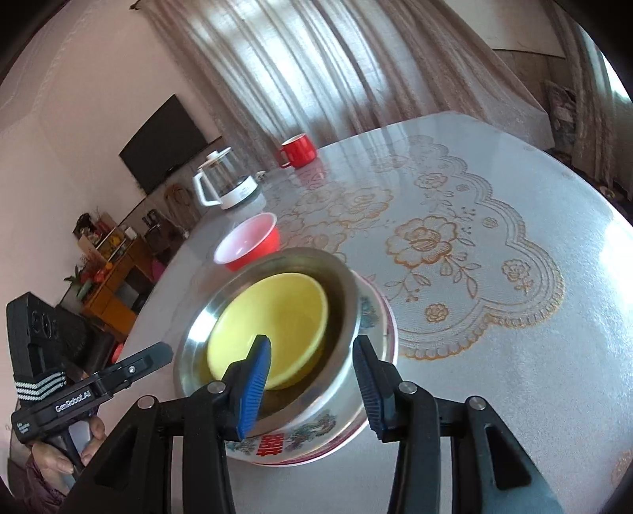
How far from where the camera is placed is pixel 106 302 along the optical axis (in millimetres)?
1991

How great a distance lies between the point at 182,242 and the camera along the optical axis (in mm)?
2336

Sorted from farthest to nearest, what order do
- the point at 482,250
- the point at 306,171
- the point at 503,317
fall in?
the point at 306,171
the point at 482,250
the point at 503,317

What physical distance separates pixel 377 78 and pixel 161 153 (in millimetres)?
1984

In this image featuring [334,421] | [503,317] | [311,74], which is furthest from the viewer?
[311,74]

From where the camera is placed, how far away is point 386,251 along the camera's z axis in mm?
277

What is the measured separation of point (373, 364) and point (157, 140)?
2534 millimetres

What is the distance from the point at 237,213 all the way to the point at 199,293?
30.1cm

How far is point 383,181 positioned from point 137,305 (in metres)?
3.242

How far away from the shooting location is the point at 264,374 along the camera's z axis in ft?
0.334

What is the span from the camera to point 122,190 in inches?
82.43

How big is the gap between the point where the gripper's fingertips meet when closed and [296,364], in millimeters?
30

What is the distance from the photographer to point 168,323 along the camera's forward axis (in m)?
0.404

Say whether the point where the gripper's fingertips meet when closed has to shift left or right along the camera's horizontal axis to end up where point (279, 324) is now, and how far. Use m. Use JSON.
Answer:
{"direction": "left", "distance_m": 0.028}

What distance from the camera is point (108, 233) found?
7.892ft

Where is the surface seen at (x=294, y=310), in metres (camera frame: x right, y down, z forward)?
(-0.014, 0.030, 0.203)

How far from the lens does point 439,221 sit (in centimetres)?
26.9

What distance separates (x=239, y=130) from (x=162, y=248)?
1.657 metres

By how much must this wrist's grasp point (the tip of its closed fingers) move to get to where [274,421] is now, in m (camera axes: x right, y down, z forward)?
(-0.021, 0.045, -0.011)

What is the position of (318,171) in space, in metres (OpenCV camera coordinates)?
(0.020, -0.271, 0.589)

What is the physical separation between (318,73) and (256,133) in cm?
68.8

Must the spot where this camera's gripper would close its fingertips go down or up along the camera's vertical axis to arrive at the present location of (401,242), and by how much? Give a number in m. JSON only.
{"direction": "up", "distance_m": 0.076}

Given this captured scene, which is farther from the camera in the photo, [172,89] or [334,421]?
[172,89]

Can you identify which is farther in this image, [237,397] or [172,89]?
[172,89]

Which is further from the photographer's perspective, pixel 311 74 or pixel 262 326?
pixel 311 74

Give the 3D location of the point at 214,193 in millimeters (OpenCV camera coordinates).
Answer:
(-285, -244, 657)

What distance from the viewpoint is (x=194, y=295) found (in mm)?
426
